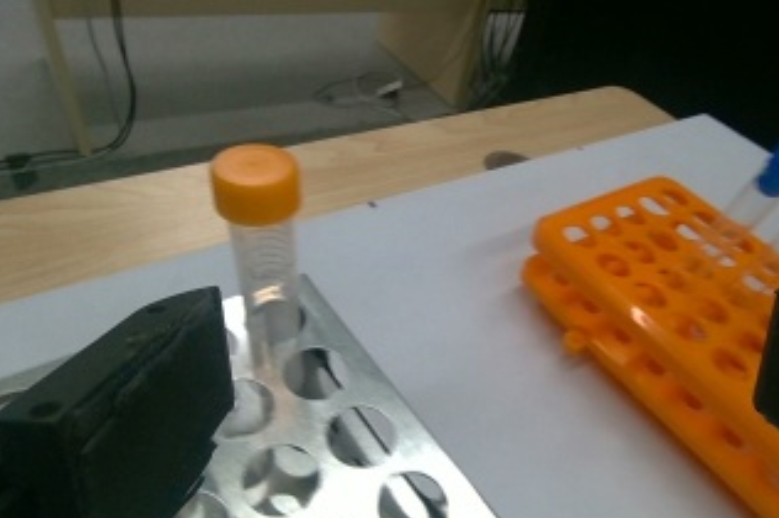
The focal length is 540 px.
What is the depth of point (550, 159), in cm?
41.9
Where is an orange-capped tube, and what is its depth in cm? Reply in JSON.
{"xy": [257, 183], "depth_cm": 12.2}
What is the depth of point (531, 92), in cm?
144.5
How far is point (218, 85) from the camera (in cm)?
173.1
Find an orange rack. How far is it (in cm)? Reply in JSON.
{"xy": [656, 292], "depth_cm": 25.4}
